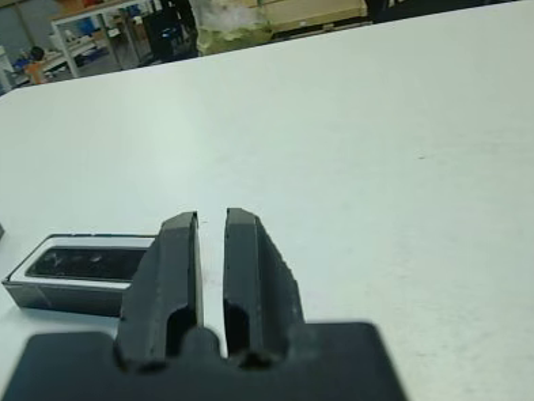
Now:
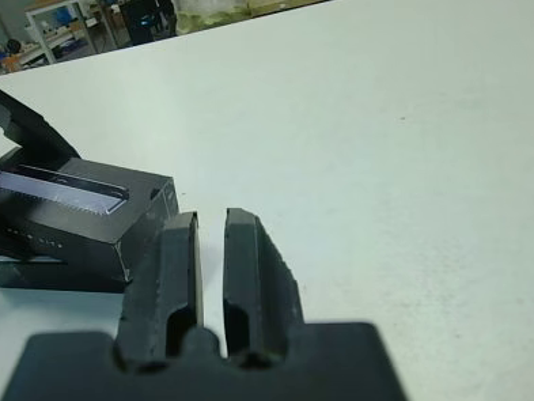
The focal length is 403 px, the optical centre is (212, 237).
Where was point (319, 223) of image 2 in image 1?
[337, 263]
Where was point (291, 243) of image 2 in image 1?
[309, 282]
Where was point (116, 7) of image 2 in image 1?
[138, 19]
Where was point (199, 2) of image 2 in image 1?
[220, 17]
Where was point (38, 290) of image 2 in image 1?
[61, 312]
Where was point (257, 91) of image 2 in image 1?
[278, 120]
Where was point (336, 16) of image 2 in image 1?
[357, 46]
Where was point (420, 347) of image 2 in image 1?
[434, 399]
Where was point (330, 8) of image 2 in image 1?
[352, 37]
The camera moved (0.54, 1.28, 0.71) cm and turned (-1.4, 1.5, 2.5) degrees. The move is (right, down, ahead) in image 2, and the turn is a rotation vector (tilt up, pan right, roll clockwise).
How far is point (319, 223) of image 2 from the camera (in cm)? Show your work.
Same point in image 1: (337, 263)
Lens distortion: small
With the camera's turn undone = (337, 263) rotated by (1.4, -1.5, -2.5) degrees = (326, 248)
Disparity in y = 248 - 223 = 25 px
Pixels from centre = 248 - 237 = 11 px
Depth = (focal length * move down - pixels from centre * move ahead) / disparity = (403 * 1.28 - 11 * 0.71) / 25 = (515.84 - 7.81) / 25 = 508.03 / 25 = 20.3 cm
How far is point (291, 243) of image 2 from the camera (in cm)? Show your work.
Same point in image 1: (309, 282)
Lens distortion: small
With the camera's turn undone = (309, 282) rotated by (1.4, -1.5, -2.5) degrees = (299, 268)
Disparity in y = 268 - 243 = 25 px
Pixels from centre = 268 - 237 = 31 px
Depth = (focal length * move down - pixels from centre * move ahead) / disparity = (403 * 1.28 - 31 * 0.71) / 25 = (515.84 - 22.01) / 25 = 493.83 / 25 = 19.8 cm
